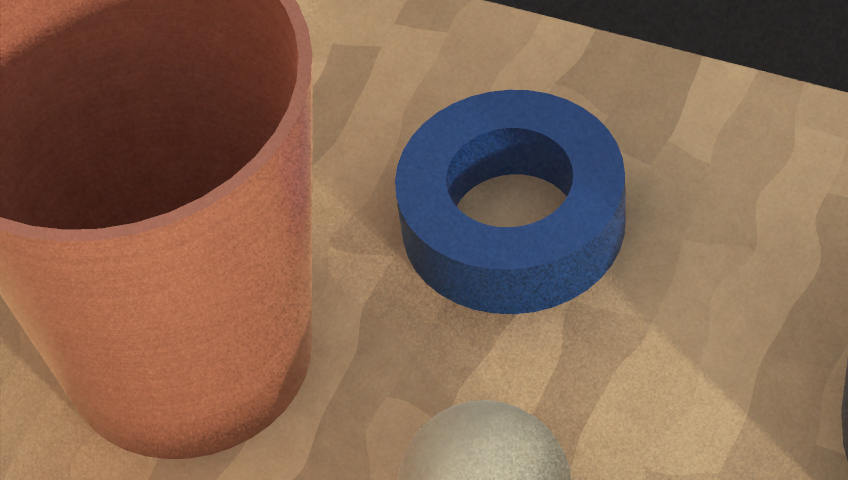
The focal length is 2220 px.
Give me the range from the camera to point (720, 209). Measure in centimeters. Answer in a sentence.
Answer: The z-distance from the camera to point (720, 209) is 57.0 cm.
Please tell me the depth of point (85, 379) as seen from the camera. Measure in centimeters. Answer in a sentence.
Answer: In camera coordinates, point (85, 379) has a depth of 50.8 cm.
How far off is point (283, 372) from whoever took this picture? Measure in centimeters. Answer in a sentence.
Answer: The range from the camera to point (283, 372) is 52.9 cm.
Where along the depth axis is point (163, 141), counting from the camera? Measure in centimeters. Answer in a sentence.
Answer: In this image, the depth of point (163, 141) is roughly 54.2 cm.
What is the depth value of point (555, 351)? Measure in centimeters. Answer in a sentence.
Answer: The picture puts point (555, 351) at a depth of 54.8 cm.
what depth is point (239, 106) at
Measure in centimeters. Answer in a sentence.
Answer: The z-distance from the camera to point (239, 106) is 52.5 cm.
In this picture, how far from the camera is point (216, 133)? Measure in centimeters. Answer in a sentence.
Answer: Seen from the camera, point (216, 133) lies at a depth of 53.7 cm.
